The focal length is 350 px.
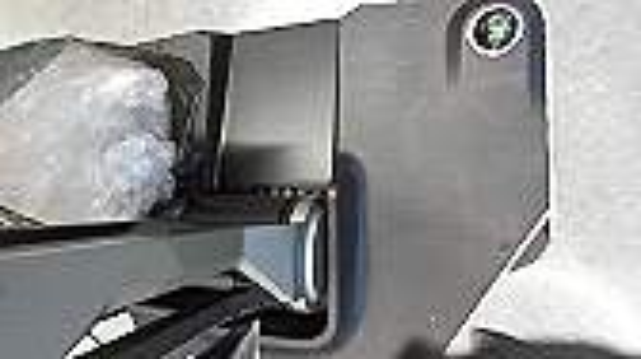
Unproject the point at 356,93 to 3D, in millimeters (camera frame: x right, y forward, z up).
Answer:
(45, 418, 104)

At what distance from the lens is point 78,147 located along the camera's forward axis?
32.7 centimetres

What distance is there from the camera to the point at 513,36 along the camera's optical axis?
362 millimetres

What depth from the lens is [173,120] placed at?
455 mm

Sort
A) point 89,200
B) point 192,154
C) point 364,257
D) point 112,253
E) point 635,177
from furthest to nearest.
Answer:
point 635,177 → point 192,154 → point 364,257 → point 89,200 → point 112,253

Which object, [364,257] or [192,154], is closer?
[364,257]

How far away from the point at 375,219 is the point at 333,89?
0.613ft

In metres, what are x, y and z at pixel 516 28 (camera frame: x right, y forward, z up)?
(0.206, 0.360, 0.158)

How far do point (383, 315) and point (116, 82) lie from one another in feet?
1.232

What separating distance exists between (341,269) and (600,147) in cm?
49.2

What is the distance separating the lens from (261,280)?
11.38 inches

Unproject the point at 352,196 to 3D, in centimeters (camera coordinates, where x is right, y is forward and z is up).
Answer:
(3.8, 39.9, -2.0)

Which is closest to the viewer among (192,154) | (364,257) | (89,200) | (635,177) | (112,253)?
(112,253)

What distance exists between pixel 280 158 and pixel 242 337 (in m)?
0.386

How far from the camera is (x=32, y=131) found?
31.8cm

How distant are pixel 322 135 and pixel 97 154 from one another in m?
0.256

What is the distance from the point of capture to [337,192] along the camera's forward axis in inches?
14.98

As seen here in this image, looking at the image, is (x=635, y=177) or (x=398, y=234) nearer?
(x=398, y=234)

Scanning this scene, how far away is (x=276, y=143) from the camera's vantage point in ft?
1.589

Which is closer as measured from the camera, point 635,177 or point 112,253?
point 112,253

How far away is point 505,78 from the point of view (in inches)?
14.38

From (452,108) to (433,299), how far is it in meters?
0.209

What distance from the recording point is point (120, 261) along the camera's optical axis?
176 millimetres
